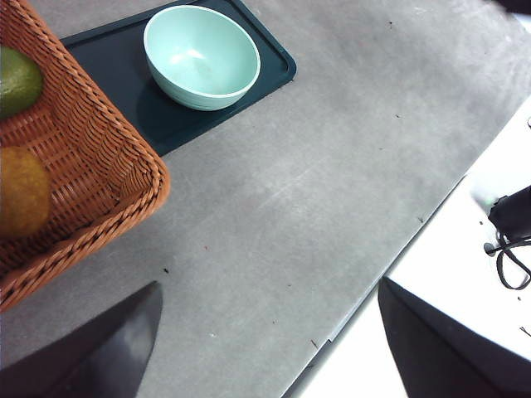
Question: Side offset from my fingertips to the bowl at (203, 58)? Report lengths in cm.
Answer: left by 8.2

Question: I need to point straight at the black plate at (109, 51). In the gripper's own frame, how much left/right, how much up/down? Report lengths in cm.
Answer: left by 17.9; up by 7.8

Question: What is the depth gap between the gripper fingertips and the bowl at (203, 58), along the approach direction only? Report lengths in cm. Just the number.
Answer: 37.6

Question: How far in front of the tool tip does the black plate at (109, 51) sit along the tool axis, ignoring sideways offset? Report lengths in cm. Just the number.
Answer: 34.1

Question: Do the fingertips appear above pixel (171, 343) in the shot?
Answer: yes

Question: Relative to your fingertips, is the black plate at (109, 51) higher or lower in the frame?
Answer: higher

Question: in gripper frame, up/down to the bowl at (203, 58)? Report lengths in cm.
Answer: up by 7.1

